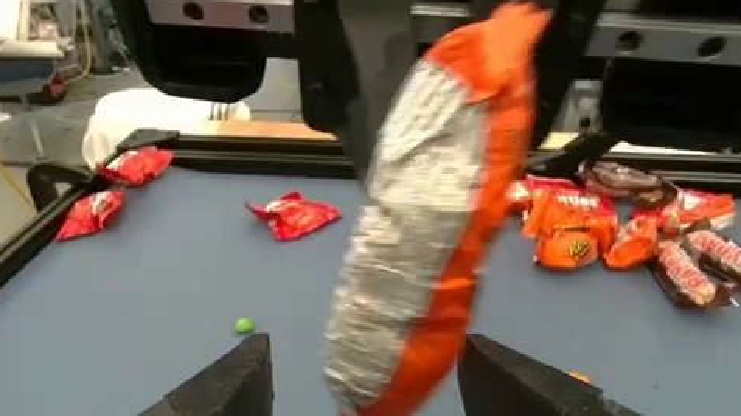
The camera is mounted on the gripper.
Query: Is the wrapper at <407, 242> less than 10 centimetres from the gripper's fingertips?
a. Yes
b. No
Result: a.
